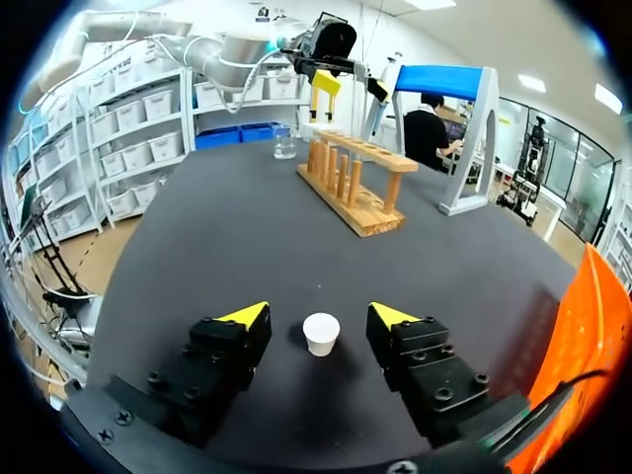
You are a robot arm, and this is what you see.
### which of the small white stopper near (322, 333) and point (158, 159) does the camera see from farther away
The farther one is point (158, 159).

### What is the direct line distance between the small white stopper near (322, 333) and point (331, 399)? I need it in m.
I'd say 0.045 m.

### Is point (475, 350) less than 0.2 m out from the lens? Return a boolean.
true

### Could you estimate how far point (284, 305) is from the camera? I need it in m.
It's about 0.154 m away.

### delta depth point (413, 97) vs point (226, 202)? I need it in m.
Just about 2.286 m.

